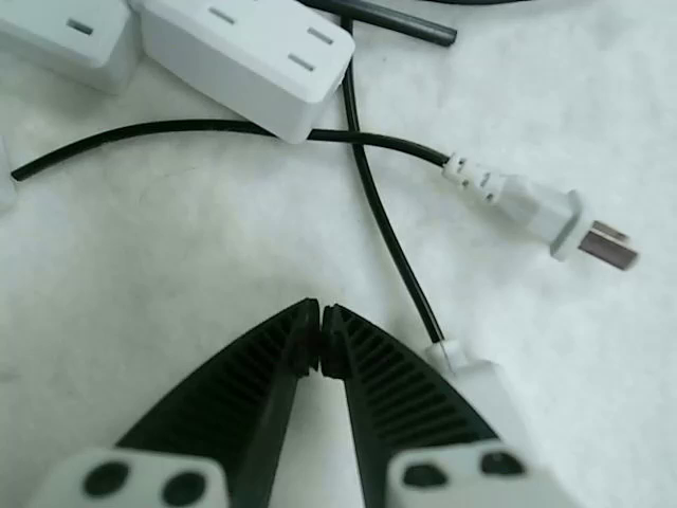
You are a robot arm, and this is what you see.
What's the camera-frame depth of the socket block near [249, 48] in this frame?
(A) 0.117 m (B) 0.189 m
A
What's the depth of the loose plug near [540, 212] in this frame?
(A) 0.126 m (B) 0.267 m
A
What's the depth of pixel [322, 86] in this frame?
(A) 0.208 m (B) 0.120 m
B
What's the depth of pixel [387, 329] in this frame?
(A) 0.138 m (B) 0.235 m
A
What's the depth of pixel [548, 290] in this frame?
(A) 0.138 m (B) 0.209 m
A
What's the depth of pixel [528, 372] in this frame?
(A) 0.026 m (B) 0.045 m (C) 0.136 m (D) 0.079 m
C
